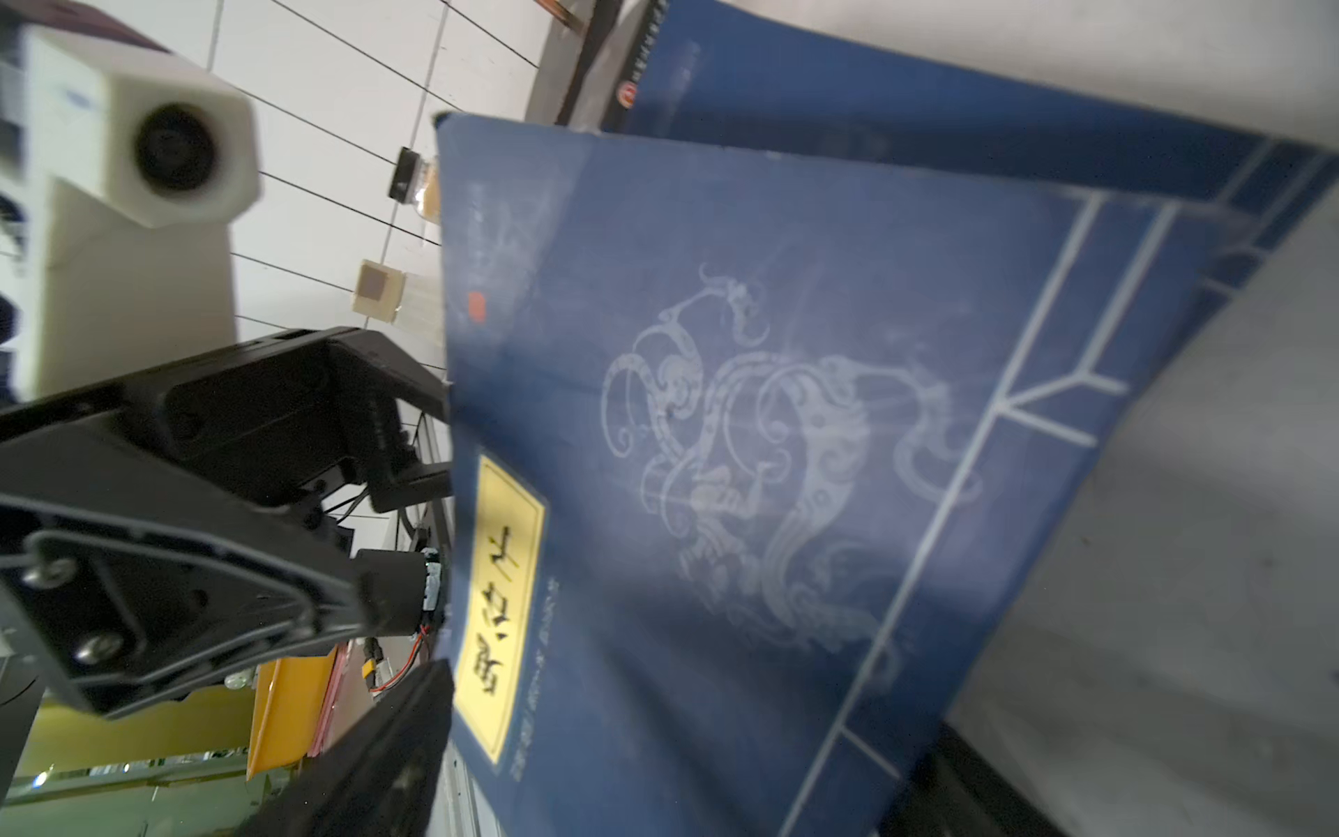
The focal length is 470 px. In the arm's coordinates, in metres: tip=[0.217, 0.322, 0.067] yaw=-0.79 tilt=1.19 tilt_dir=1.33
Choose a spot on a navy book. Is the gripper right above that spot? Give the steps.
Navy book: pixel (797, 373)
Where the gripper would land: (654, 685)
Error right in the picture: about 0.049 m
Error up in the picture: about 0.043 m
Picture right, in the arm's axes = (cos(yaw), sin(yaw)) = (cos(-0.79), sin(-0.79)) = (0.704, -0.710)
Picture up, in the arm's axes = (-sin(yaw), cos(yaw)) = (0.710, 0.704)
Move = error right * picture right + error up * picture up = 0.049 * (0.704, -0.710) + 0.043 * (0.710, 0.704) = (0.065, -0.005) m
New position = tip + move = (0.217, 0.322) + (0.065, -0.005) = (0.282, 0.317) m
Distance to move = sqrt(0.065^2 + (-0.005)^2) = 0.065 m
Lined up (within 0.02 m)? 0.065 >= 0.02, so no
